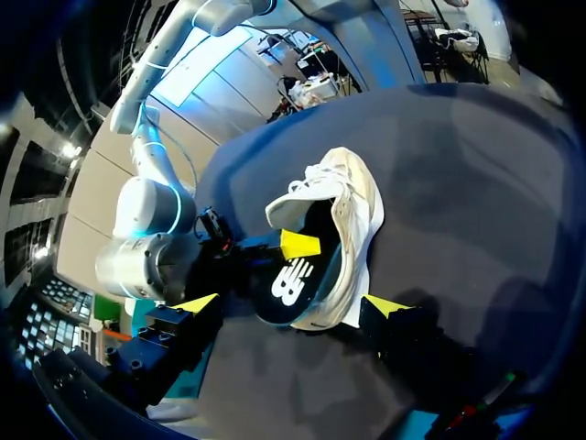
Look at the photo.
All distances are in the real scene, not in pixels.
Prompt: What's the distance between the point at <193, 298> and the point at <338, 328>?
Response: Straight line: 19 centimetres.

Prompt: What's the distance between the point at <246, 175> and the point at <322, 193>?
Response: Straight line: 45 centimetres.

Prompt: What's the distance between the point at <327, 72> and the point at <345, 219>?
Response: Straight line: 260 centimetres.

